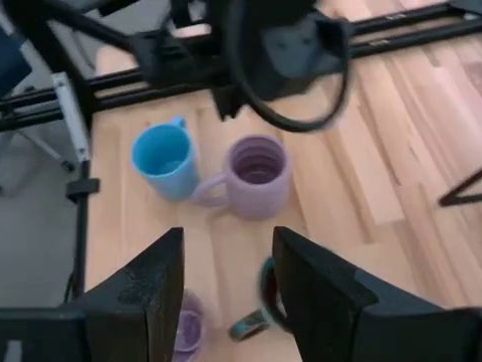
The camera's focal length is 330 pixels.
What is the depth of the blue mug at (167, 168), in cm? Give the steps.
True span ≈ 11.5 cm
Edges: (152, 126), (179, 199)
Apparent span = sqrt((179 - 152)^2 + (199 - 126)^2) = 78 px
Distance = focal length * true span / apparent span = 330 * 11.5 / 78 = 48.7 cm
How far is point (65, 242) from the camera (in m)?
1.436
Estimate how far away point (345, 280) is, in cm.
6.9
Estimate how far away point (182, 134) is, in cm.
46.6
